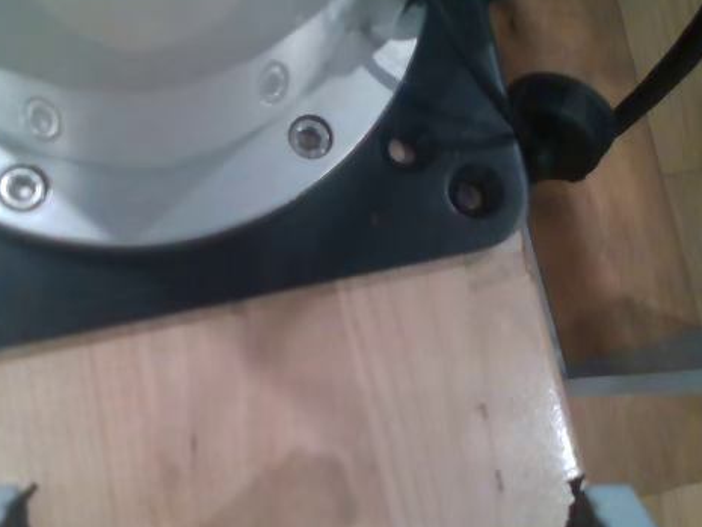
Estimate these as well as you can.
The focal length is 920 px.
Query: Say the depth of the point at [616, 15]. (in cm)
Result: The point at [616, 15] sits about 106.7 centimeters away.
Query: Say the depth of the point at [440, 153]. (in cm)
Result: The point at [440, 153] sits about 19.6 centimeters away.
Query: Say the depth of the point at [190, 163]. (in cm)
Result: The point at [190, 163] sits about 13.3 centimeters away.
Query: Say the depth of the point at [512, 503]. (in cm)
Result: The point at [512, 503] sits about 19.2 centimeters away.
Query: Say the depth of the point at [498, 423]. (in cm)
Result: The point at [498, 423] sits about 19.4 centimeters away.
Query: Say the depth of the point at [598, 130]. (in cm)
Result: The point at [598, 130] sits about 19.7 centimeters away.
